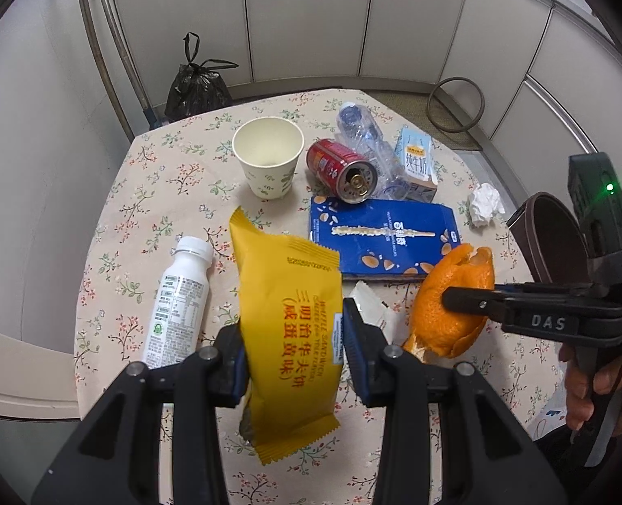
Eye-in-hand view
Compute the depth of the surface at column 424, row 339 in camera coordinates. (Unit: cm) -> Its depth is about 17.4 centimetres.
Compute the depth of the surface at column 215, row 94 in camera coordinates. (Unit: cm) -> Its depth is about 56.9 centimetres.
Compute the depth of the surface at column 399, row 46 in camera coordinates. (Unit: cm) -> Its depth is about 65.8 centimetres.
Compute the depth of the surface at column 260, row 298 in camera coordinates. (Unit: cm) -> Its depth is about 9.3 centimetres.
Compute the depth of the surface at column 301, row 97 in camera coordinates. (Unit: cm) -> Its depth is about 39.3 centimetres.
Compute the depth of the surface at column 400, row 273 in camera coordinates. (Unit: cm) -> Its depth is about 23.5 centimetres.
